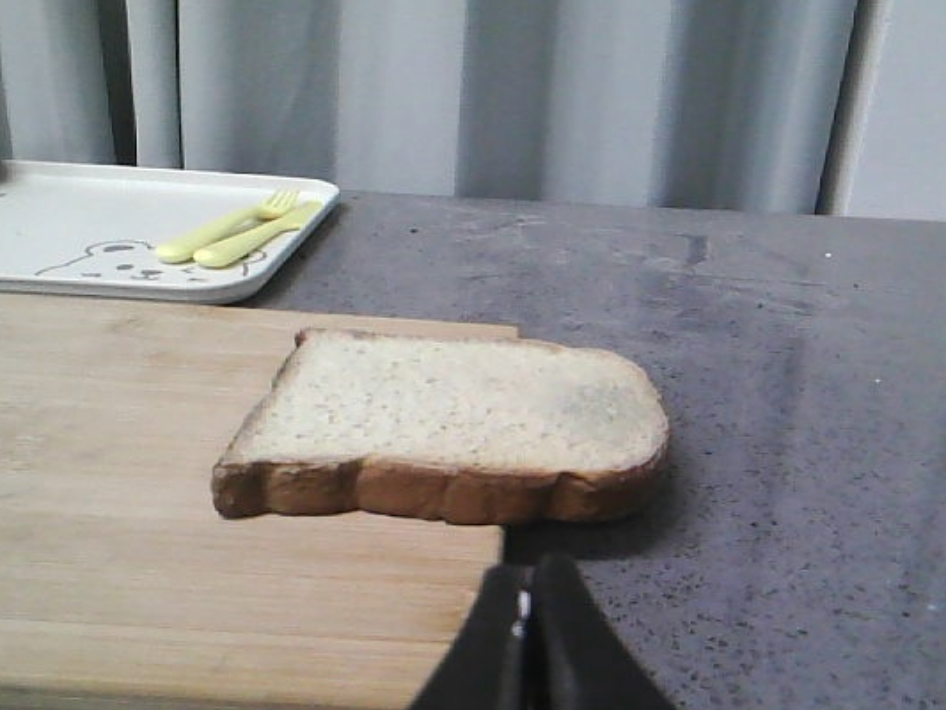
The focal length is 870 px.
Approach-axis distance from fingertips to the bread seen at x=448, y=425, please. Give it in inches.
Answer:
6.4
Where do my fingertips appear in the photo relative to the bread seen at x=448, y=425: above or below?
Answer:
below
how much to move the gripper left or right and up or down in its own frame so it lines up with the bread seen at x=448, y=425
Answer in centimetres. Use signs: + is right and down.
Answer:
[-2.8, 4.0]
